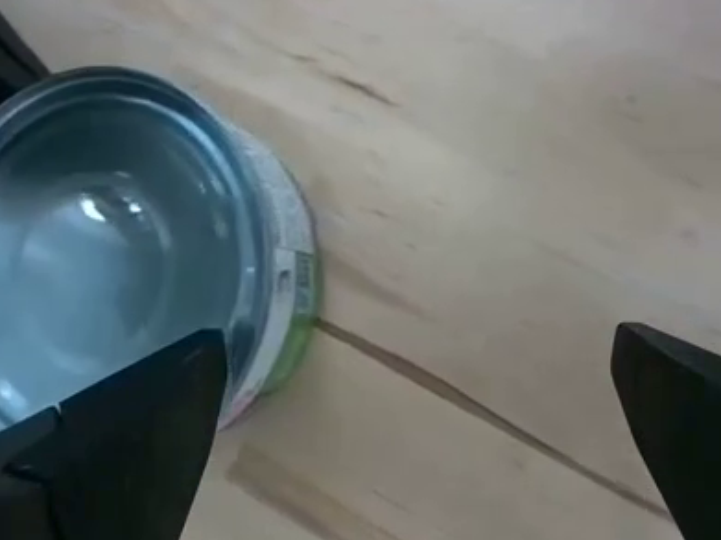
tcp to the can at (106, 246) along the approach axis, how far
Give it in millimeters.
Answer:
33 mm more.
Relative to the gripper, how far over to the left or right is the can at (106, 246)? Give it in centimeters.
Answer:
7.2 cm left, more or less.
